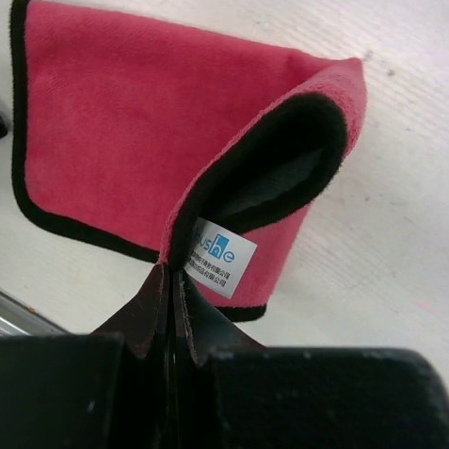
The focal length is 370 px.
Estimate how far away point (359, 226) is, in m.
0.222
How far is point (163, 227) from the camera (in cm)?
23.7
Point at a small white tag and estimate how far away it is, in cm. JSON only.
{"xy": [220, 256], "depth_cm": 12.3}
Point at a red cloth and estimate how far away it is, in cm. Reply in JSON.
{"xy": [136, 101], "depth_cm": 21.6}
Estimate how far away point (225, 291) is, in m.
0.122
